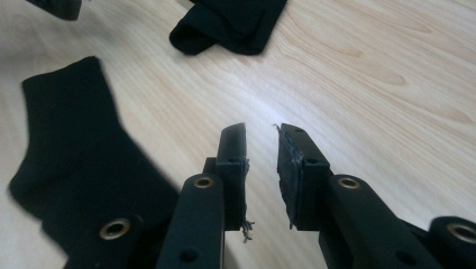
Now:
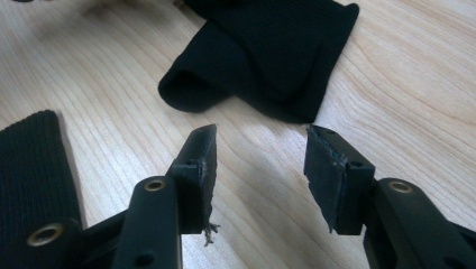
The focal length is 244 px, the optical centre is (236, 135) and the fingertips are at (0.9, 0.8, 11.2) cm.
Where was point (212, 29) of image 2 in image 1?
[200, 6]
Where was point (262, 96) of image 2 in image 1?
[230, 41]
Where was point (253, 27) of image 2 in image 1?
[226, 3]
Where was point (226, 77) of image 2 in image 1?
[209, 30]
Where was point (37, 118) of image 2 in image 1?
[87, 64]
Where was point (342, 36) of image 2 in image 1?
[278, 7]
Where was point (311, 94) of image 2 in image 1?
[259, 37]
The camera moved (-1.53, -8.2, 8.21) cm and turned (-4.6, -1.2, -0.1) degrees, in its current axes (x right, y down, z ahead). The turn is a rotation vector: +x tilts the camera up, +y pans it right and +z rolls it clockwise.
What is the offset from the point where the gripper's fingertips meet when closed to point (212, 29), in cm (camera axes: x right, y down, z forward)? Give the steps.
Same point in image 1: (200, 6)
Lens distortion: small
With the camera's turn undone = (200, 6) rotated by (4.6, 1.2, 0.1) degrees = (204, -20)
Parallax in y = -20 - 29 = -49 px
Pixels from centre = -20 - 135 = -155 px
Depth = (focal length * move down - pixels from centre * move ahead) / parallax = (244 * (-8.2) - (-155) * 8.21) / (-49) = (-2000.8 - (-1272.55)) / (-49) = -728.25 / (-49) = 14.9 cm
Right of the camera = (x - centre x) * depth / focal length = (212 - 236) * 14.9 / 244 = -1.5 cm
Down from the camera = (y - centre y) * depth / focal length = (29 - 135) * 14.9 / 244 = -6.5 cm
From the fingertips = (right, down, depth) - fingertips = (-1.5, -6.5, 14.9) - (0.9, 0.8, 11.2) = (-2.4, -7.3, 3.7) cm
If I closed now, would that point be between the fingertips? no
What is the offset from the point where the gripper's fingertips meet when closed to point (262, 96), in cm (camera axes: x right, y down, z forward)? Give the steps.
Same point in image 1: (230, 41)
Lens distortion: small
With the camera's turn undone = (230, 41) rotated by (4.6, 1.2, 0.1) degrees = (235, 18)
Parallax in y = 18 - 96 = -78 px
Pixels from centre = 18 - 135 = -117 px
Depth = (focal length * move down - pixels from centre * move ahead) / parallax = (244 * (-8.2) - (-117) * 8.21) / (-78) = (-2000.8 - (-960.57)) / (-78) = -1040.23 / (-78) = 13.3 cm
Right of the camera = (x - centre x) * depth / focal length = (262 - 236) * 13.3 / 244 = 1.4 cm
Down from the camera = (y - centre y) * depth / focal length = (96 - 135) * 13.3 / 244 = -2.1 cm
From the fingertips = (right, down, depth) - fingertips = (1.4, -2.1, 13.3) - (0.9, 0.8, 11.2) = (0.5, -2.9, 2.1) cm
If I closed now, would that point be between the fingertips? no
